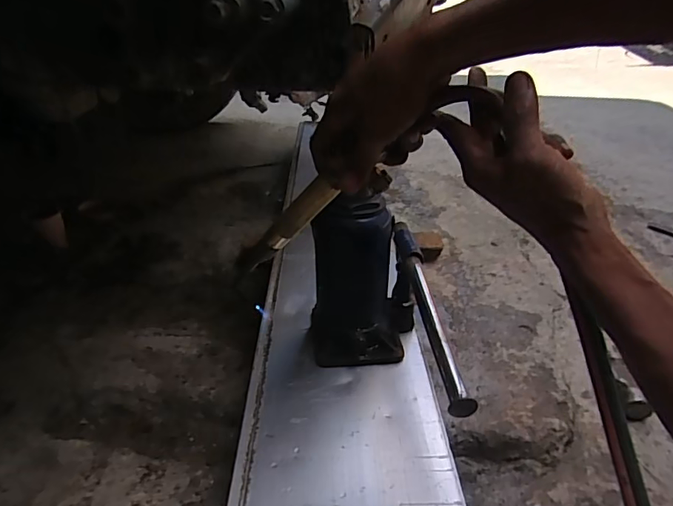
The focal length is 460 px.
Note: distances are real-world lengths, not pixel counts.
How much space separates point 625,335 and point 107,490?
60.9 centimetres

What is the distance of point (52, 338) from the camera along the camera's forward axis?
79.5 centimetres

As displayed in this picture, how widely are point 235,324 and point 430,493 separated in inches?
18.22

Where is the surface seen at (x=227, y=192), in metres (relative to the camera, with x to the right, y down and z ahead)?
(-0.310, -0.171, 1.321)

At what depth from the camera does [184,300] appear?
88.0 cm

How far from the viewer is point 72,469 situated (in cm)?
61.4

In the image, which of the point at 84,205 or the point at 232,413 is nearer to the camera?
the point at 232,413

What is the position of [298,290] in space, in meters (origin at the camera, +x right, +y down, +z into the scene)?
(-0.060, 0.058, 0.719)

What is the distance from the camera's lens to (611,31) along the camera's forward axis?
316 millimetres

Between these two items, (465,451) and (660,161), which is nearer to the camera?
(465,451)

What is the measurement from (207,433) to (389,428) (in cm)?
28.9

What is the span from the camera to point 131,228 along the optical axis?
1107mm

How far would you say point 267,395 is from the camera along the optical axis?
54.3 centimetres

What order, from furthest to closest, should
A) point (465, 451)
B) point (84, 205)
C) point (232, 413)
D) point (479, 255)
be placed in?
point (84, 205) → point (479, 255) → point (232, 413) → point (465, 451)

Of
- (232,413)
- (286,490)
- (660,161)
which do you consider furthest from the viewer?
(660,161)

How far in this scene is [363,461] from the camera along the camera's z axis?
0.467 m

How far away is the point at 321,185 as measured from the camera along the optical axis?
45.6 centimetres

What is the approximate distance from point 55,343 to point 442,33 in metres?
0.782

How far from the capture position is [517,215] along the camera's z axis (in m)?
0.351

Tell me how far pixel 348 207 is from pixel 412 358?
0.218 m

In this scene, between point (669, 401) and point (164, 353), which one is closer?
point (669, 401)

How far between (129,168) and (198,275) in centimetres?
73.1

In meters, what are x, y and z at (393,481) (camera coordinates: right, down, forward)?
(0.055, 0.220, 0.450)
